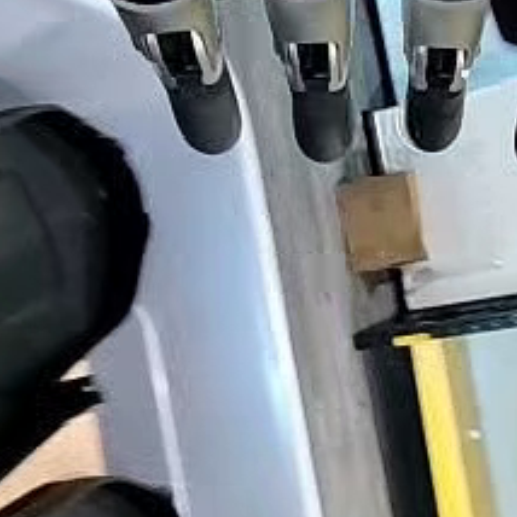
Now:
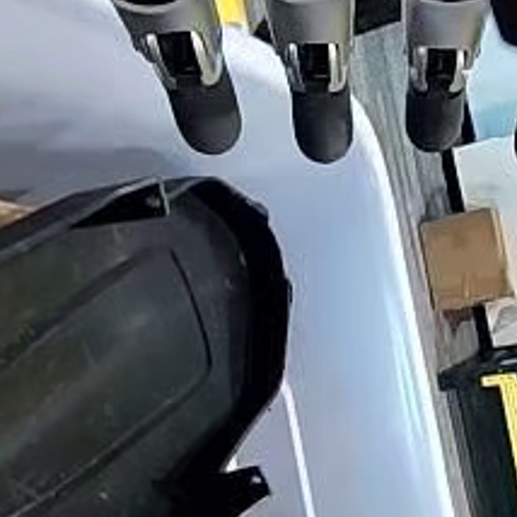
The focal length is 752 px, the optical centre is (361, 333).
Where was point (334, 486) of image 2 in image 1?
[194, 411]
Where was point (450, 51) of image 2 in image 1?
on the gripper
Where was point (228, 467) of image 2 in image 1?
[63, 378]
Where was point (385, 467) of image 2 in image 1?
[240, 393]
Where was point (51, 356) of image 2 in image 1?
out of view
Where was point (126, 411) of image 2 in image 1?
out of view
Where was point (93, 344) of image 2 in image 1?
out of view
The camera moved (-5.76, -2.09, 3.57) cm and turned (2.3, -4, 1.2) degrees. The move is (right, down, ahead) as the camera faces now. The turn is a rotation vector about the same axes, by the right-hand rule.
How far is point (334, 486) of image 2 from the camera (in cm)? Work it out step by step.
Match in image 1: (194, 411)
Lens distortion: small
Without the rotation = (194, 411) rotated by (-2.3, 4, -1.2) degrees = (250, 443)
Parallax in x = 250 − 334 = -84 px
Pixels from centre = 250 − 361 = -111 px
Depth = (focal length × move right − pixels from centre × move ahead) / parallax = (752 × (-5.76) − (-111) × 3.57) / (-84) = (-4331.52 − (-396.27)) / (-84) = -3935.25 / (-84) = 46.8 cm
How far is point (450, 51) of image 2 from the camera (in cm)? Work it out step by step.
Match in image 1: it moves with the camera, so can't triangulate
Estimated depth ≈ 16.0 cm
